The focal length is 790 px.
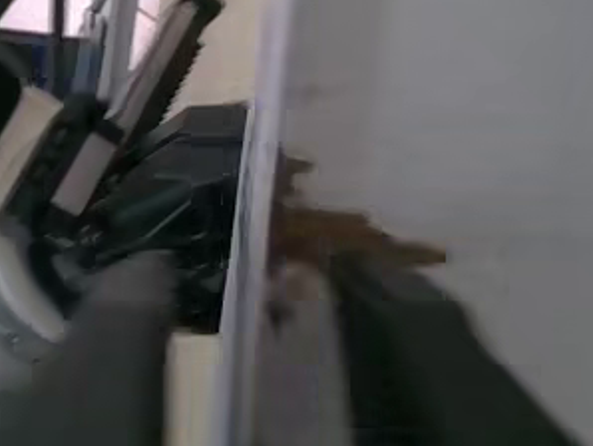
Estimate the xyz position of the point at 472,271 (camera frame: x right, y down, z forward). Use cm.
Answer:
(2.4, 0.7, 11.2)

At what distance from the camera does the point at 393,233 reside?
10.7 cm

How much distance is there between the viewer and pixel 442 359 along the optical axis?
0.08 metres

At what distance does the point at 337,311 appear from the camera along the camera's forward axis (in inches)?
3.44

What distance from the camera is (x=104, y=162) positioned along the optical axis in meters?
0.19

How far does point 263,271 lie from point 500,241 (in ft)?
0.12

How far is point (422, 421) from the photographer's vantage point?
0.07 m

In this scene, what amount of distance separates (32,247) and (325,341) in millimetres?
120

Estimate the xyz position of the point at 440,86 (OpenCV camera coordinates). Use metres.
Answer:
(0.020, -0.019, 0.113)

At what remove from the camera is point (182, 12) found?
0.20 meters

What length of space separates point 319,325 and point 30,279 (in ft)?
0.41

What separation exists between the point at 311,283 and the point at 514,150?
0.04 meters

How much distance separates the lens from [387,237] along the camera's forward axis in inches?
4.21

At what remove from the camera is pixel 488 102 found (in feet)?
0.38

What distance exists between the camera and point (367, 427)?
3.23 inches

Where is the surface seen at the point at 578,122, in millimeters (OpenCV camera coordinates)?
(39, -14, 118)

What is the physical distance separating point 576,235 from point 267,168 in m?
0.05
